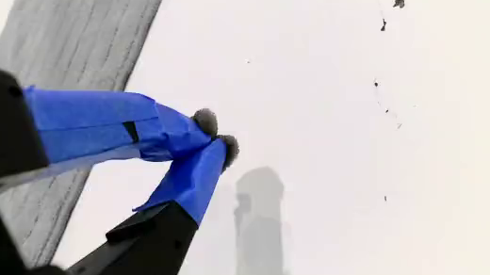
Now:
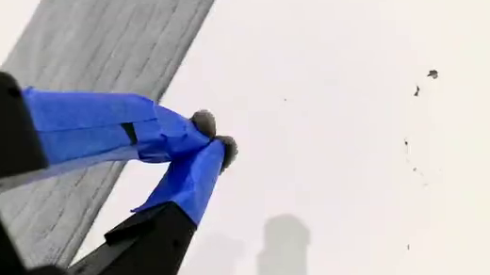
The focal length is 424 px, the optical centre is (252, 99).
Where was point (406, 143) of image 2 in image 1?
[376, 84]
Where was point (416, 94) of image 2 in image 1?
[382, 29]
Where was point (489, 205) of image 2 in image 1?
[471, 134]
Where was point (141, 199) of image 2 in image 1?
[114, 190]
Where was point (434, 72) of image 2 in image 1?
[401, 1]
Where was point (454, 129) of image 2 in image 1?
[425, 58]
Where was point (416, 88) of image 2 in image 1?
[382, 21]
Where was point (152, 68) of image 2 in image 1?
[116, 54]
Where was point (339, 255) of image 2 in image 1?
[316, 216]
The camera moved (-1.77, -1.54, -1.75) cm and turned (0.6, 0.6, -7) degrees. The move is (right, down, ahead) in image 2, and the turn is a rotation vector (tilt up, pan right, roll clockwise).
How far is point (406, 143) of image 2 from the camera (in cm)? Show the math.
In image 1: (376, 84)
Lens distortion: small
Without the rotation = (376, 84) rotated by (-0.6, -0.6, 7) degrees = (372, 103)
Disparity in y = 103 - 143 = -40 px
Pixels from centre = 103 - 99 = 4 px
Depth = (focal length × move down - pixels from centre × move ahead) / disparity = (424 × (-1.54) - 4 × (-1.75)) / (-40) = (-652.96 - (-7)) / (-40) = -645.96 / (-40) = 16.1 cm
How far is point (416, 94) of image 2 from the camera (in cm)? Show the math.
In image 1: (382, 29)
Lens distortion: small
Without the rotation = (382, 29) rotated by (-0.6, -0.6, 7) degrees = (384, 50)
Disparity in y = 50 - 94 = -44 px
Pixels from centre = 50 - 99 = -49 px
Depth = (focal length × move down - pixels from centre × move ahead) / disparity = (424 × (-1.54) - (-49) × (-1.75)) / (-44) = (-652.96 - 85.75) / (-44) = -738.71 / (-44) = 16.8 cm
